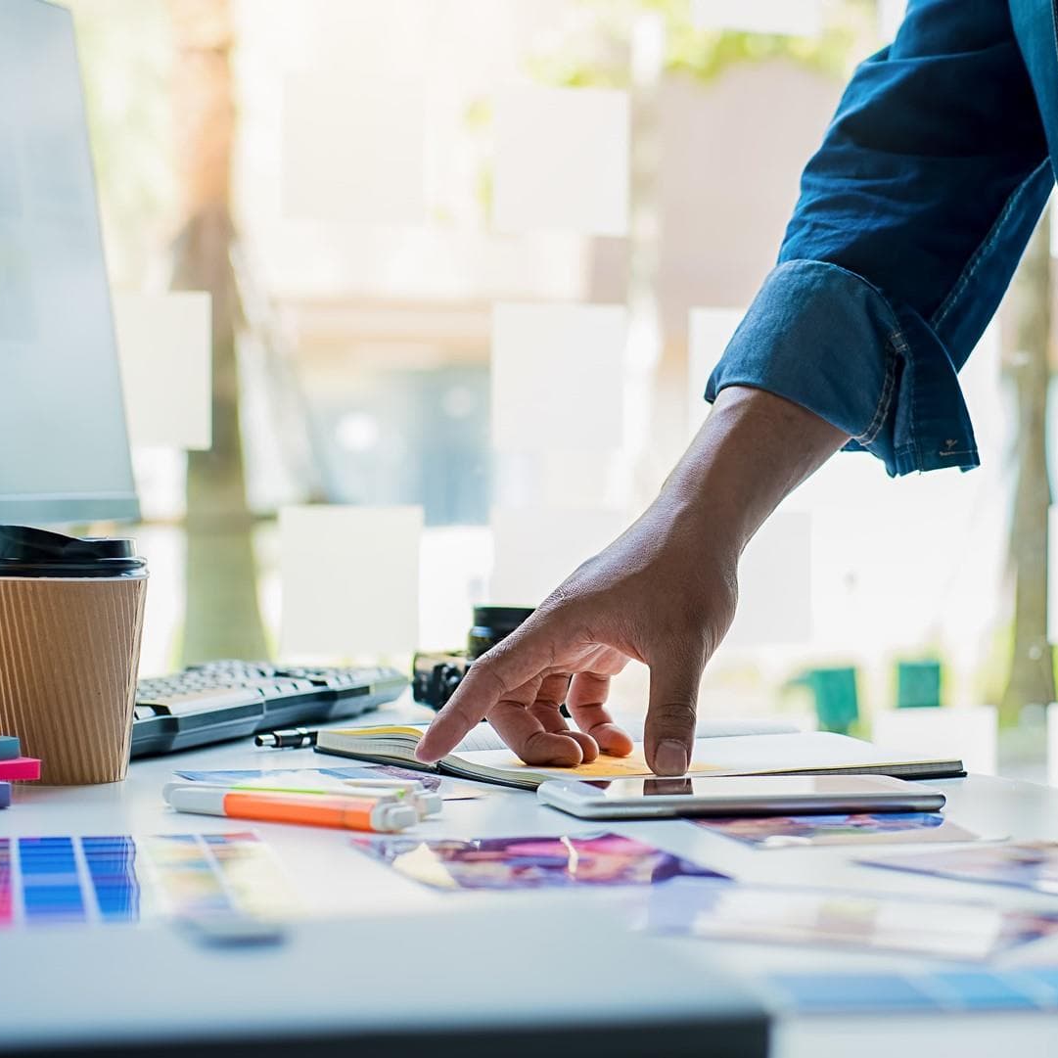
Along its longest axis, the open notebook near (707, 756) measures 0.302 metres.
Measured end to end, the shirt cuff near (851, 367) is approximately 0.135 metres.
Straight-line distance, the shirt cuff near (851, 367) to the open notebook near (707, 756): 0.218 metres.
